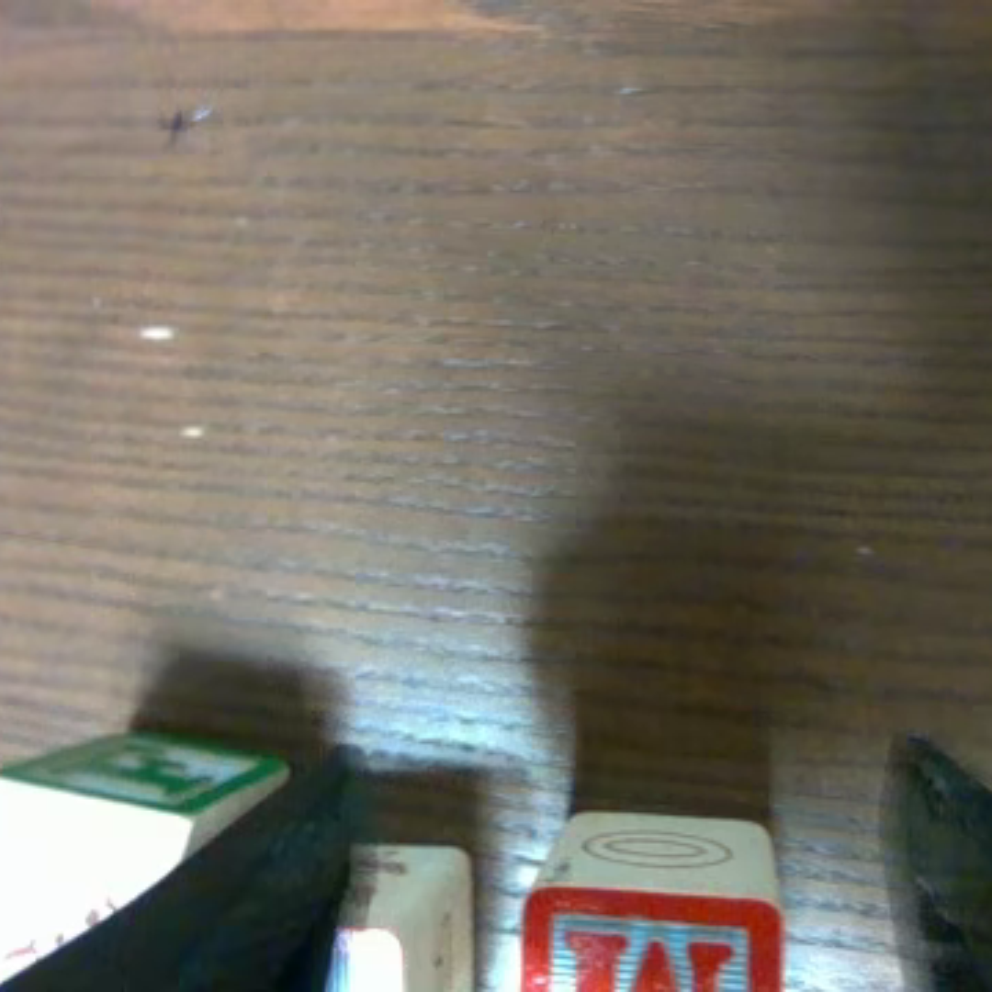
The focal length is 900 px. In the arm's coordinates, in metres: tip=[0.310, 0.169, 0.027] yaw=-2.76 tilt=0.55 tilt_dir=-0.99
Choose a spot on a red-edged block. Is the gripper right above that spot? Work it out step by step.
Red-edged block: at (654, 899)
Going straight down, the gripper lands at: (641, 757)
Offset right in the picture ≈ 0.004 m
Offset up in the picture ≈ -0.010 m
Picture right, in the arm's axes = (cos(yaw), sin(yaw)) = (cos(-2.76), sin(-2.76)) = (-0.928, -0.372)
Picture up, in the arm's axes = (-sin(yaw), cos(yaw)) = (0.372, -0.928)
Move = offset right × picture right + offset up × picture up = 0.004 × (-0.928, -0.372) + (-0.010) × (0.372, -0.928) = (-0.007, 0.008) m
Target = tip + move = (0.310, 0.169) + (-0.007, 0.008) = (0.303, 0.177) m
Length of the move = √((-0.007)² + 0.008²) = 0.011 m
Lined up (within 0.02 m)? 0.011 < 0.02, so yes
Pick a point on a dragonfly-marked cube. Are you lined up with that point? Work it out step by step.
Dragonfly-marked cube: at (89, 817)
Going straight down, the gripper lands at: (641, 757)
Offset right in the picture ≈ -0.066 m
Offset up in the picture ≈ -0.004 m
Picture right, in the arm's axes = (cos(yaw), sin(yaw)) = (cos(-2.76), sin(-2.76)) = (-0.928, -0.372)
Picture up, in the arm's axes = (-sin(yaw), cos(yaw)) = (0.372, -0.928)
Move = offset right × picture right + offset up × picture up = -0.066 × (-0.928, -0.372) + (-0.004) × (0.372, -0.928) = (0.060, 0.028) m
Target = tip + move = (0.310, 0.169) + (0.060, 0.028) = (0.370, 0.197) m
Length of the move = √(0.060² + 0.028²) = 0.066 m
Lined up (within 0.02 m)? 0.066 ≥ 0.02, so no
